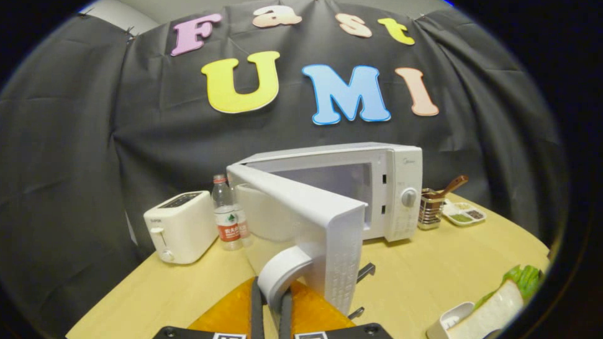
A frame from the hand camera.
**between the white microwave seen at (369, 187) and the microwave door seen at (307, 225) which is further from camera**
white microwave

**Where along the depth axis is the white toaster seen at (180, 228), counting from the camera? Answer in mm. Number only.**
419

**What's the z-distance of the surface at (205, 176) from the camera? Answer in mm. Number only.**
761

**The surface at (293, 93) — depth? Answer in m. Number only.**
0.790

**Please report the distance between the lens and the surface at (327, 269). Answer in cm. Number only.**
10.7

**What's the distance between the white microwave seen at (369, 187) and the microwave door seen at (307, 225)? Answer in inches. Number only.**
15.3

